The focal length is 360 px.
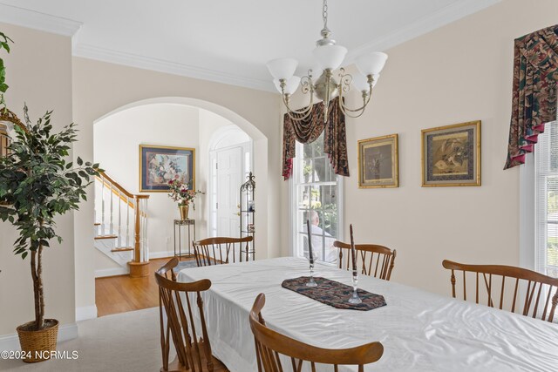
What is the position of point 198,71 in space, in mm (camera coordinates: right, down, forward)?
(-988, -1399, 4398)

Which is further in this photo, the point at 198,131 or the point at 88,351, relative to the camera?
the point at 198,131

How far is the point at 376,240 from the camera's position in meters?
3.70

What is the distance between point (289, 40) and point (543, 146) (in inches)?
94.2

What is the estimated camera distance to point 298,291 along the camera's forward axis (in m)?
2.11

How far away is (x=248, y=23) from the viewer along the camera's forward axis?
3.24m

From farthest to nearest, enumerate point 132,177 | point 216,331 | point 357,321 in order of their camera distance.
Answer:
point 132,177 → point 216,331 → point 357,321

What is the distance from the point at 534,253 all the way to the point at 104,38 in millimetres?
4175

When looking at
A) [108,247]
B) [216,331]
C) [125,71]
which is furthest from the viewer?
[108,247]

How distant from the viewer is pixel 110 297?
4562 millimetres

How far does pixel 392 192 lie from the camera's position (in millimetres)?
3531

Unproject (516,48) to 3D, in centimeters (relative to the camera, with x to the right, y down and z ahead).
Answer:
(169, -98, 256)

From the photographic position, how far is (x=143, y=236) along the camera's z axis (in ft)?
19.3

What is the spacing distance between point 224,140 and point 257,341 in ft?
19.9

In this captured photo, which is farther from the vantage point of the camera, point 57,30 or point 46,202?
point 57,30

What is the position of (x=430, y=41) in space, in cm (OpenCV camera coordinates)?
(135, -129, 321)

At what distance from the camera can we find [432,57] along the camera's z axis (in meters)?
3.19

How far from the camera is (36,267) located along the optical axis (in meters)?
3.08

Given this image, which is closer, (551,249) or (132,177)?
(551,249)

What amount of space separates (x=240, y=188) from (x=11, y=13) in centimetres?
395

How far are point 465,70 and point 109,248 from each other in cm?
546

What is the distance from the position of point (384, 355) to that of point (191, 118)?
696 centimetres

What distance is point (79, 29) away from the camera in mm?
3332
